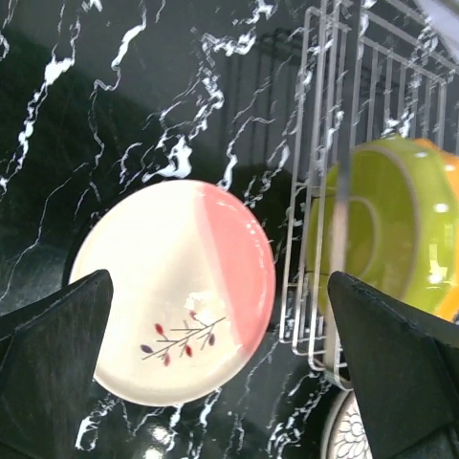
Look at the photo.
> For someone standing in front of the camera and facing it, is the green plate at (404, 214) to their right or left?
Left.
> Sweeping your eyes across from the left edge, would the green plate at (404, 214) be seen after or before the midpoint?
After.
